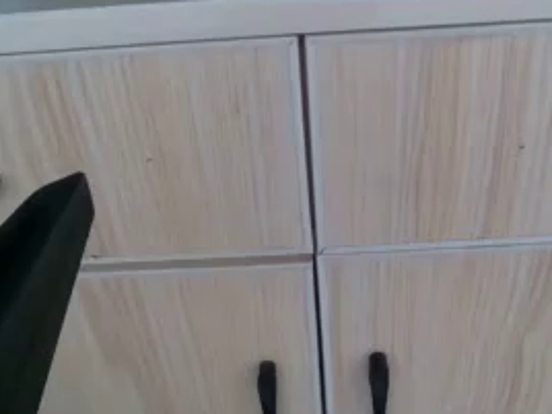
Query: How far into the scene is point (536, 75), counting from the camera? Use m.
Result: about 0.27 metres
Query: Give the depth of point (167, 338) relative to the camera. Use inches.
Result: about 14 inches
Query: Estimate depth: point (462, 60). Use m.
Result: about 0.26 metres
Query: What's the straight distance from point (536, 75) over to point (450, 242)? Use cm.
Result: about 10 centimetres
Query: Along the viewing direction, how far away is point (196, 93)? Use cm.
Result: about 26 centimetres
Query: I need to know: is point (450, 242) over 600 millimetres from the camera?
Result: no
